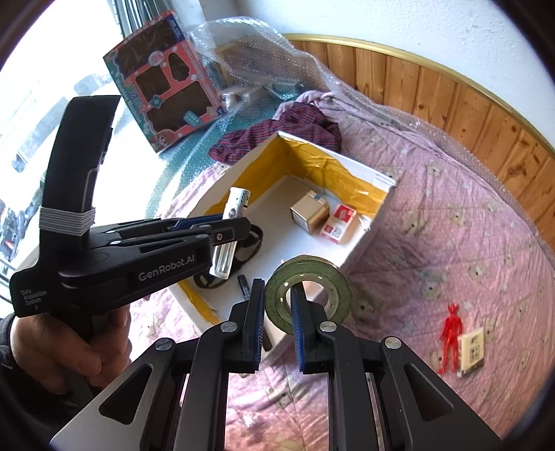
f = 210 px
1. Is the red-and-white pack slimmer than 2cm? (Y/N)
N
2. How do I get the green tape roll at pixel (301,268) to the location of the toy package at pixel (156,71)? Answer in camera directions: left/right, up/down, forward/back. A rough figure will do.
left: 40cm, then up: 54cm, then forward: 37cm
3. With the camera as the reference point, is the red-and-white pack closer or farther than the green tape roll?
farther
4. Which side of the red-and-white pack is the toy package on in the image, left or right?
left
